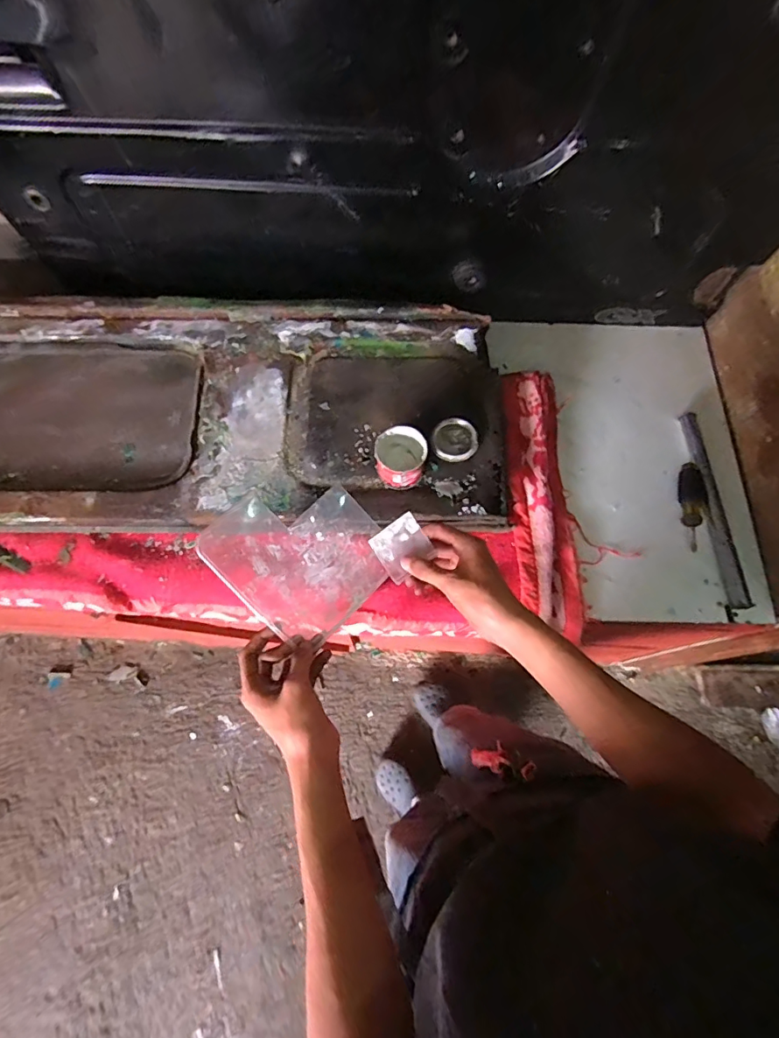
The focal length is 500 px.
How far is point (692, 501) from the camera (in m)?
0.796
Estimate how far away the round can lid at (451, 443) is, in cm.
76.4
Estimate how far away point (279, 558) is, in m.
0.523
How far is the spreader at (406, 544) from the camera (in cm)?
51.8
